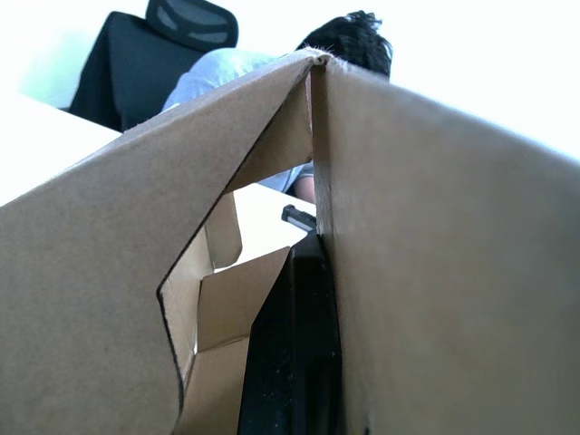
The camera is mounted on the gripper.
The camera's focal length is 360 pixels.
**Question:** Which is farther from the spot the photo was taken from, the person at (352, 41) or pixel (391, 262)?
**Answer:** the person at (352, 41)

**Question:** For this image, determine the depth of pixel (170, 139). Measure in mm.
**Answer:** roughly 51 millimeters

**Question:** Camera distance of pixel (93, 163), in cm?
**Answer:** roughly 5.0 centimeters

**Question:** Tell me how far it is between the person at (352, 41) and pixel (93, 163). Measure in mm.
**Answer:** roughly 952 millimeters

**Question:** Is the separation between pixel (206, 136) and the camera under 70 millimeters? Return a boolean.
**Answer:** true

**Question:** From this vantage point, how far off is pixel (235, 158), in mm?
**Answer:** roughly 53 millimeters

